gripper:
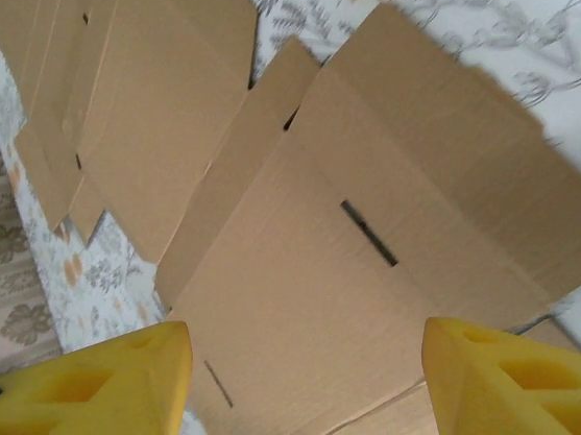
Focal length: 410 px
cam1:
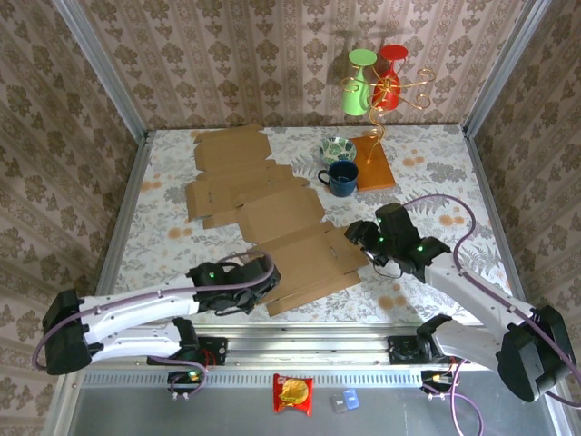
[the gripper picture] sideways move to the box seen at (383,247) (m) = 0.040 right
